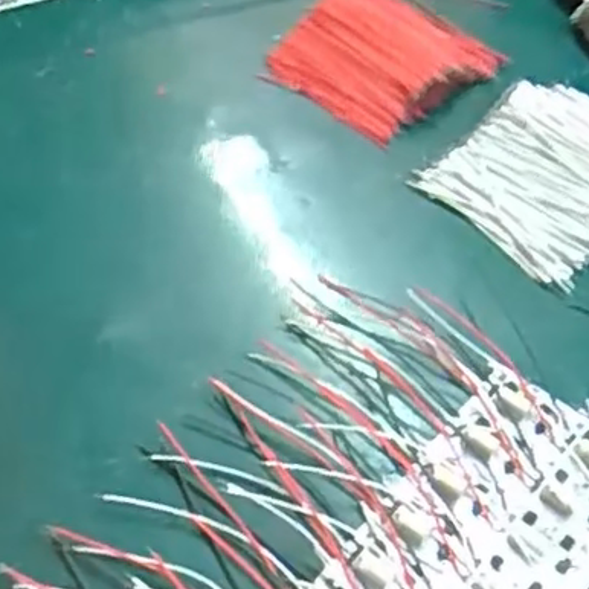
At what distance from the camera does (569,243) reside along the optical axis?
414 mm

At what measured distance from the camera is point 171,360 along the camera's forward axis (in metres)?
0.373

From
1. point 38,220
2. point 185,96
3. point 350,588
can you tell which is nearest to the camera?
point 350,588

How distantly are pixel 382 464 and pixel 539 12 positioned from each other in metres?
0.300

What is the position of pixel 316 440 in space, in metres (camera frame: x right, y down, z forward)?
(0.008, 0.056, 0.354)

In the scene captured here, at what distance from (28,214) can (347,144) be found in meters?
0.154

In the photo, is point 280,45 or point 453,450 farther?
point 280,45

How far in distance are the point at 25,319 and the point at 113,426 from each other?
0.219 ft

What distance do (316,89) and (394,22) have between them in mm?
55

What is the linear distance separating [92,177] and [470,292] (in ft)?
0.596

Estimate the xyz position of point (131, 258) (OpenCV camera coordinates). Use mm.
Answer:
(-71, -16, 408)

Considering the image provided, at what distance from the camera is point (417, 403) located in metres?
0.365

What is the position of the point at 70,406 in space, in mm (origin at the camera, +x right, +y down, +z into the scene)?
(-86, 43, 357)

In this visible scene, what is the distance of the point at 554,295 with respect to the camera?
1.318ft

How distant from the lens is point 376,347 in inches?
14.88

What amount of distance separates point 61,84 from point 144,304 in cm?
15.1

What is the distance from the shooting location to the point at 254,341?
1.248ft

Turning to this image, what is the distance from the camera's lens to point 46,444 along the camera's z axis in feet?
1.128

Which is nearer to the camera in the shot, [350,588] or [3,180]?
[350,588]

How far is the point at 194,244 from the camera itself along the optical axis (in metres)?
0.413

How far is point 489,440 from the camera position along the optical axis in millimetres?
353

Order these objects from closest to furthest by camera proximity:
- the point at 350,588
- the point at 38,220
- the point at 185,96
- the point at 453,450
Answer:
the point at 350,588
the point at 453,450
the point at 38,220
the point at 185,96
